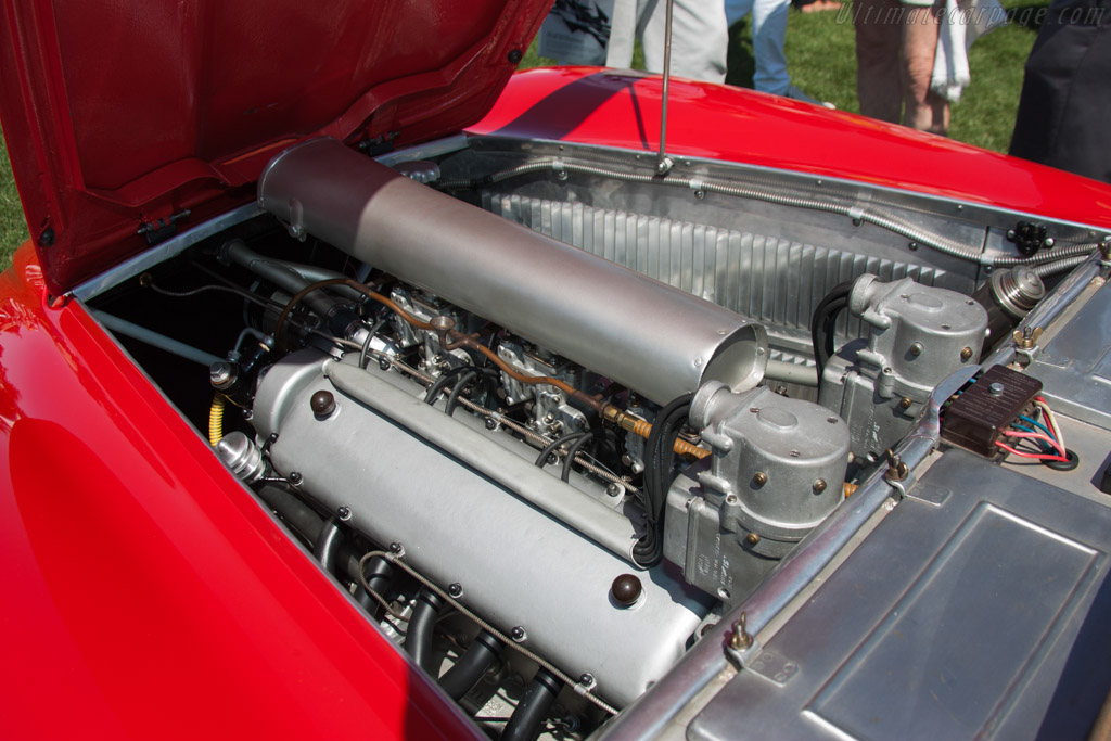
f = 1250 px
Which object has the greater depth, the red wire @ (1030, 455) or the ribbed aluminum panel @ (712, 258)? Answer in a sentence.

It would be the ribbed aluminum panel.

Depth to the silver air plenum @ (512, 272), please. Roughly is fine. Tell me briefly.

Roughly 127 centimeters.

